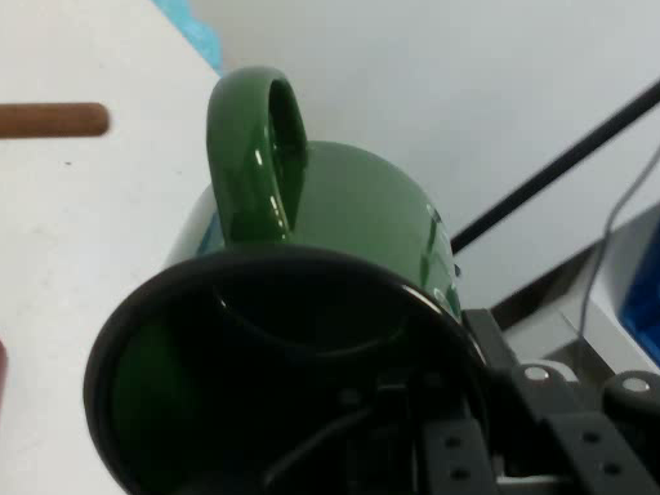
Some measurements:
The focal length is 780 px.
Input: So how far away from us is point (334, 58) in this picture?
A. 111.2 centimetres
B. 78.8 centimetres
C. 156.9 centimetres
Output: A
Input: is the camera less than 200 centimetres away from point (205, 0)
A. Yes
B. No
Output: A
Input: I want to know how far point (208, 493) is from the camera.
A. 2.6 centimetres
B. 5.6 centimetres
C. 11.9 centimetres
Output: C
Input: Find the distance between point (224, 49) and point (208, 493).
A. 42.1 centimetres
B. 110.6 centimetres
C. 26.0 centimetres
D. 68.3 centimetres
Output: B
Input: quick check: point (224, 49) or point (485, 4) closer to cam?
A. point (224, 49)
B. point (485, 4)
Output: B
Input: Which one's further back, point (111, 63) or point (480, 490)?
A. point (480, 490)
B. point (111, 63)
Output: B
